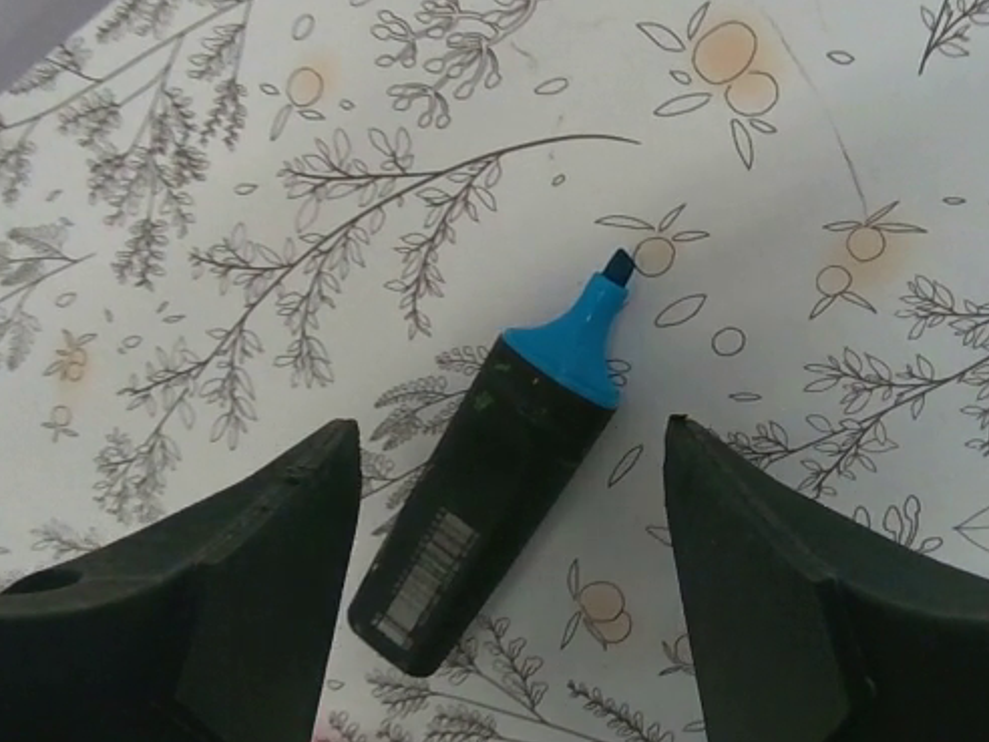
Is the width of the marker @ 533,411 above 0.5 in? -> Yes.
